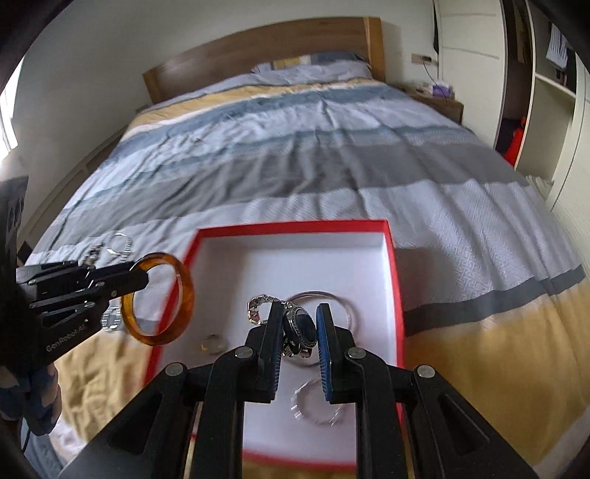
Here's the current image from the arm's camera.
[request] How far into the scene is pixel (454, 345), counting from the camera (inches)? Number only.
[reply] 5.8
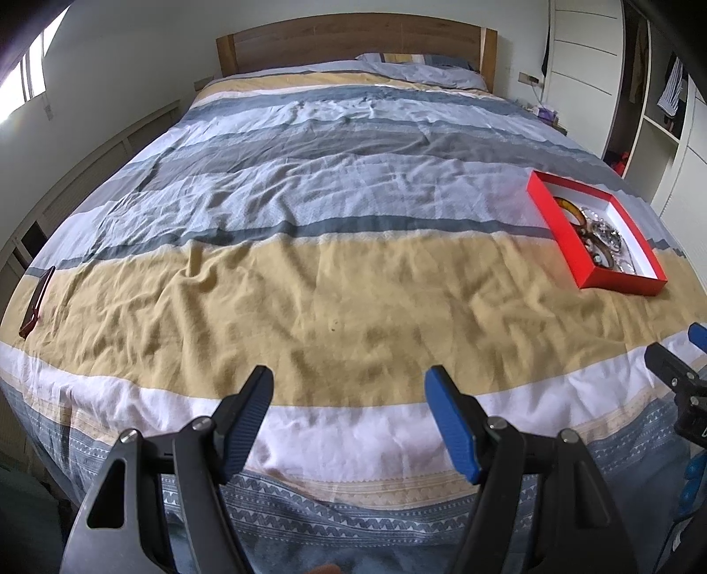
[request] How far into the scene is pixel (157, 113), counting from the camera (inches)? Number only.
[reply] 47.1
